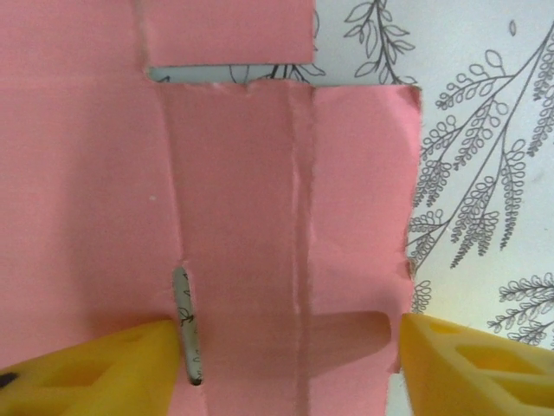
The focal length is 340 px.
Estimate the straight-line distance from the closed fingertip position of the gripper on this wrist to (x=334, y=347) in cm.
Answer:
1.5

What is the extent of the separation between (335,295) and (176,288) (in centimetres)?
4.2

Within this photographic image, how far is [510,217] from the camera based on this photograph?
0.285 feet

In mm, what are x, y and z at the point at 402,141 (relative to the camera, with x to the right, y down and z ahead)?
(29, -16, 79)

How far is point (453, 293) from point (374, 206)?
36 mm

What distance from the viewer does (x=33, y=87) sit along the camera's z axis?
0.234 feet

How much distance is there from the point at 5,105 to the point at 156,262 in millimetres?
47

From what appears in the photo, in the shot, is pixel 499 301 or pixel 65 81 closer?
pixel 65 81

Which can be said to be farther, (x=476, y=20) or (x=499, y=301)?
(x=499, y=301)

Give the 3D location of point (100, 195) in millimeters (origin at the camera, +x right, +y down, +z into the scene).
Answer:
(-42, -3, 79)

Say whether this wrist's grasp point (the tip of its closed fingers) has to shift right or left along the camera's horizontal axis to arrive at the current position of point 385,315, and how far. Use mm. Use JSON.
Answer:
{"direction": "right", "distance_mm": 28}

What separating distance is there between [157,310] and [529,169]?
102 mm

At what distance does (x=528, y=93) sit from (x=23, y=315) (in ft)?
0.45

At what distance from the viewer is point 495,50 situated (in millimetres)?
74

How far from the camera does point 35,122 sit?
74 millimetres

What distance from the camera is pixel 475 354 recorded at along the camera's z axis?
0.234ft

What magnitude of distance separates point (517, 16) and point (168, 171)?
84 millimetres

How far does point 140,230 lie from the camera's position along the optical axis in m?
0.08

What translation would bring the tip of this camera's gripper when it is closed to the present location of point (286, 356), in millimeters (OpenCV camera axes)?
(0, 8, 3)

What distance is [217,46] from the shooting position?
0.07m

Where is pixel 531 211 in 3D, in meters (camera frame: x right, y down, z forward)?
(0.065, 0.001, 0.087)

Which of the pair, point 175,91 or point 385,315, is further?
point 385,315

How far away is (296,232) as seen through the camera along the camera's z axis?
8.4 centimetres

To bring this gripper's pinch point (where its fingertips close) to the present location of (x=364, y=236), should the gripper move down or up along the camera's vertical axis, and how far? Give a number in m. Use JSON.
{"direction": "up", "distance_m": 0.027}

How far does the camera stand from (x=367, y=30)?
0.07 meters
